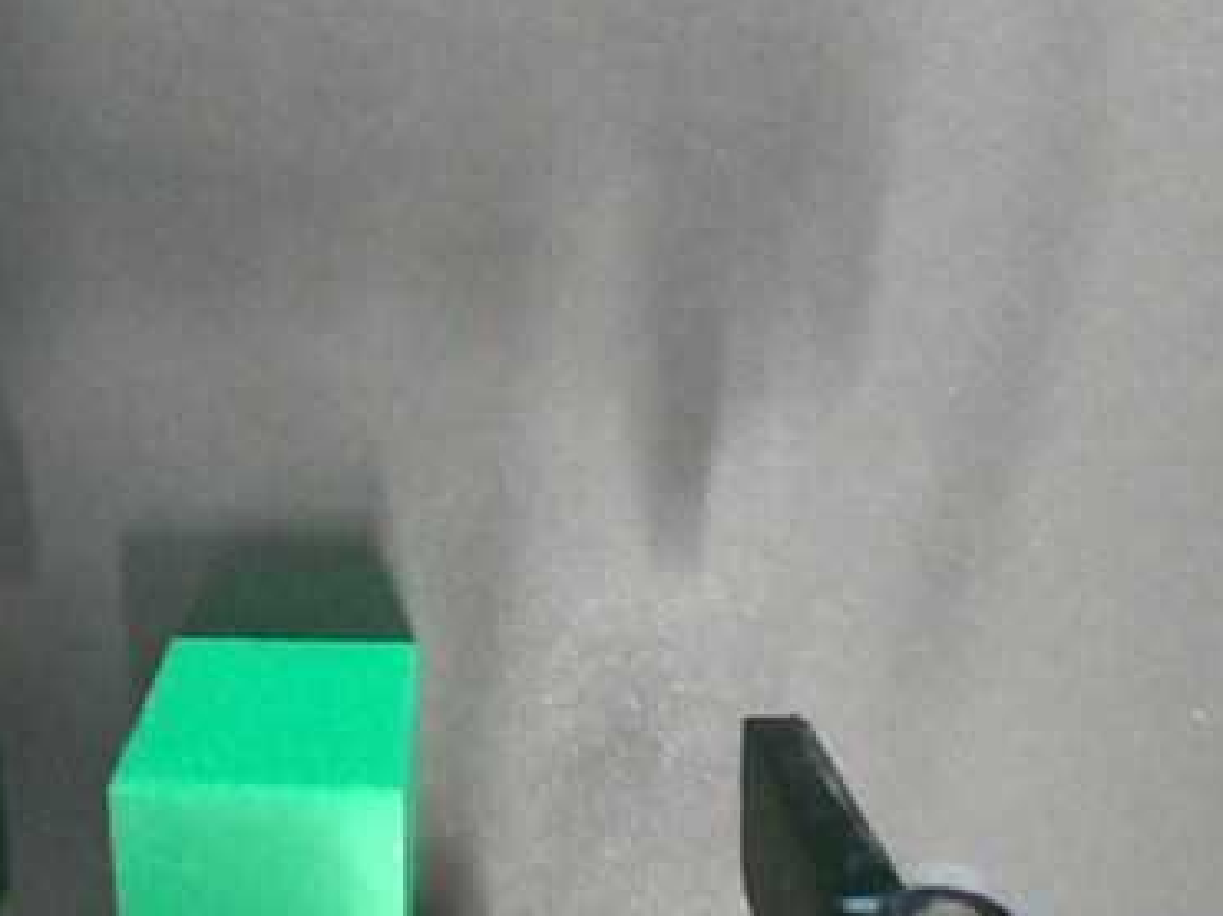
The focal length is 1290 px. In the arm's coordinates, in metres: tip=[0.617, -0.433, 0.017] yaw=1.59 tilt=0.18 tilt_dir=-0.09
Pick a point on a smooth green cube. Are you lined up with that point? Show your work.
Smooth green cube: pixel (262, 871)
Going straight down, the gripper lands at: (376, 806)
Error right in the picture ≈ -0.011 m
Error up in the picture ≈ 0.003 m
Picture right, in the arm's axes = (cos(yaw), sin(yaw)) = (cos(1.59), sin(1.59)) = (-0.019, 1.000)
Picture up, in the arm's axes = (-sin(yaw), cos(yaw)) = (-1.000, -0.019)
Move = error right × picture right + error up × picture up = -0.011 × (-0.019, 1.000) + 0.003 × (-1.000, -0.019) = (-0.003, -0.011) m
Goal = tip + move = (0.617, -0.433) + (-0.003, -0.011) = (0.614, -0.444) m
Length of the move = √((-0.003)² + (-0.011)²) = 0.011 m
Lined up (within 0.02 m)? 0.011 < 0.02, so yes
